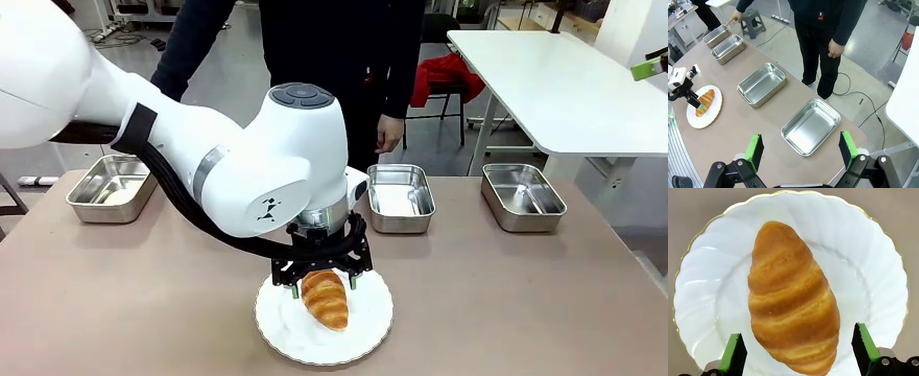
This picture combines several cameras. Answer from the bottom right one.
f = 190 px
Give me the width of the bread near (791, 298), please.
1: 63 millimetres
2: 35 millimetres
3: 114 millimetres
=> 1
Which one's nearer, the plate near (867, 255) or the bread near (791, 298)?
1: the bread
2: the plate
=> 1
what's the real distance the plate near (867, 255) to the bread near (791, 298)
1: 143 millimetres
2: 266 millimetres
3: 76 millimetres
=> 3
